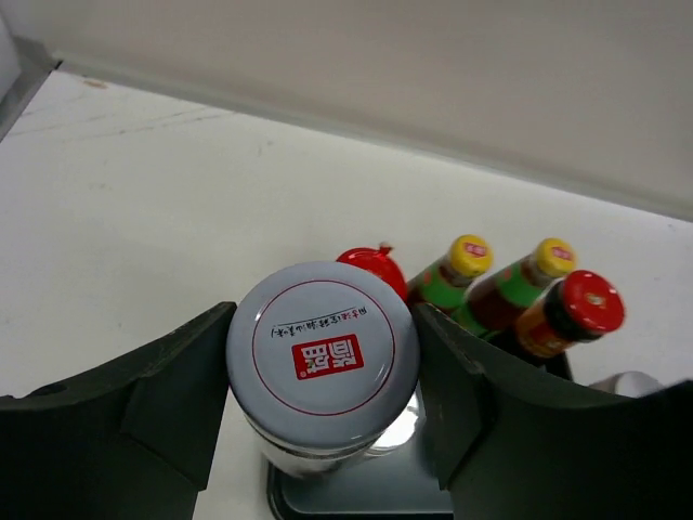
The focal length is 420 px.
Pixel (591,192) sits 71 centimetres from the camera.
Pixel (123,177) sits 51 centimetres from the camera.
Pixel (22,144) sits 50 centimetres from the camera.
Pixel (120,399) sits 7 centimetres from the camera.
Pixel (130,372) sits 9 centimetres from the camera.
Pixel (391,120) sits 65 centimetres from the camera.
